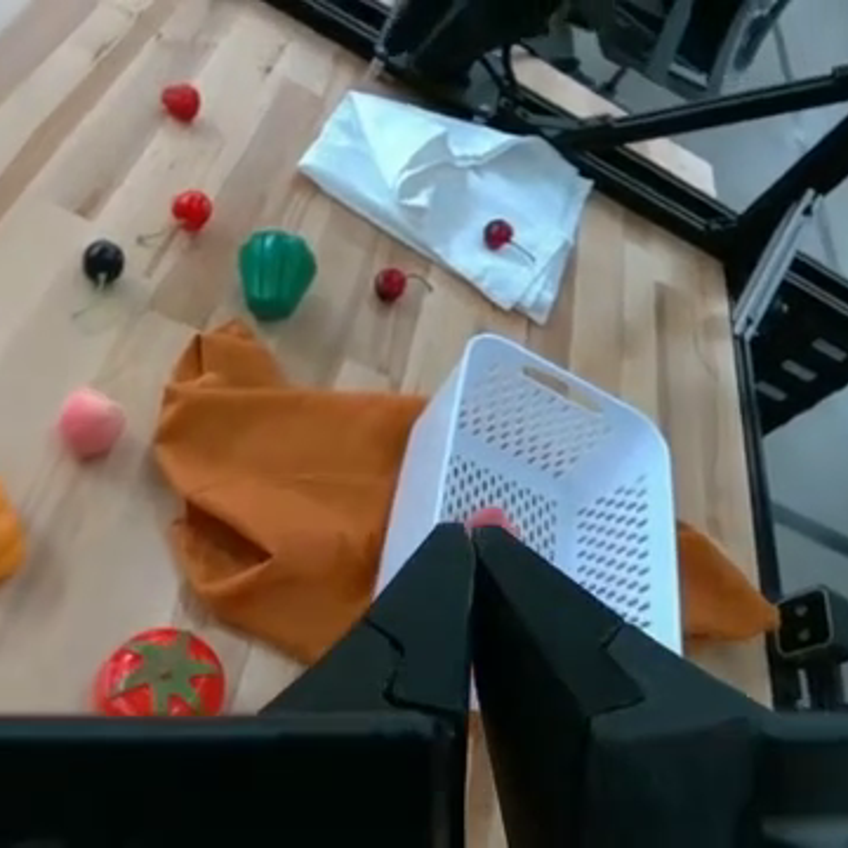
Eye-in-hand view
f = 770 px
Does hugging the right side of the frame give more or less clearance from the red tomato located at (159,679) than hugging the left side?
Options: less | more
more
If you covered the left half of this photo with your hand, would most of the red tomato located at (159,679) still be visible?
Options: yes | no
no
